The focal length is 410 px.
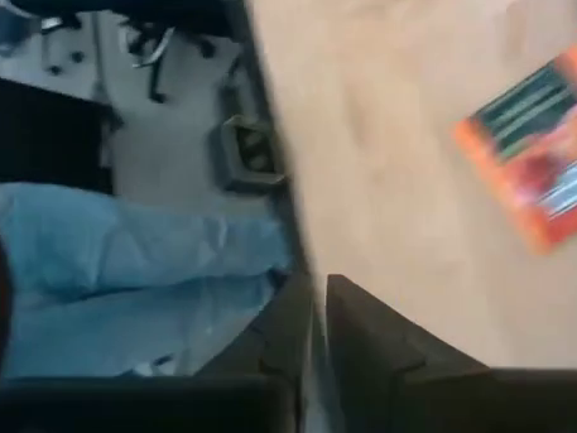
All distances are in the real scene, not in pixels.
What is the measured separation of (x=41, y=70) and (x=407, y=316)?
2.915 metres

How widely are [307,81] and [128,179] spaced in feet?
6.655

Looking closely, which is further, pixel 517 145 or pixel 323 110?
pixel 323 110

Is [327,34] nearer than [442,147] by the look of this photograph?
No

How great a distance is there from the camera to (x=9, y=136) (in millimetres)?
1826

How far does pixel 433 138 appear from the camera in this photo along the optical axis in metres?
0.228

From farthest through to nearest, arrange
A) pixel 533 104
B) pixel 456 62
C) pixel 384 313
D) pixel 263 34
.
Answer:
pixel 263 34, pixel 456 62, pixel 533 104, pixel 384 313

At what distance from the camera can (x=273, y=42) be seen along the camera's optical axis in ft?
1.030

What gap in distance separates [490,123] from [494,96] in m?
0.014

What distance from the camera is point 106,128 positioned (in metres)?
2.244

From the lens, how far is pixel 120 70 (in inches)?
88.52

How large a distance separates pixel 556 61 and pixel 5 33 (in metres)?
2.950

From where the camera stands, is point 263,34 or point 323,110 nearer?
point 323,110

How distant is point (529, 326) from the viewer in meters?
0.193

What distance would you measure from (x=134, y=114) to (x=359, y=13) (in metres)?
2.078

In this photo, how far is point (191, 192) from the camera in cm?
175.8

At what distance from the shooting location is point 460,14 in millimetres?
222

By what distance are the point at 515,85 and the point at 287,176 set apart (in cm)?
15.0

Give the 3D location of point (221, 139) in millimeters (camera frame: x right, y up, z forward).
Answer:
(-44, 50, 269)

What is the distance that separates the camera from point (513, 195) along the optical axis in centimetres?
19.8

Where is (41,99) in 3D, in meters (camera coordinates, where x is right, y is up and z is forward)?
(-1.211, 0.574, 1.972)

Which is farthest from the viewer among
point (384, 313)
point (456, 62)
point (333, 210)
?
point (333, 210)

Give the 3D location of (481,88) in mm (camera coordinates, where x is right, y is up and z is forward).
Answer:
(99, 66, 213)
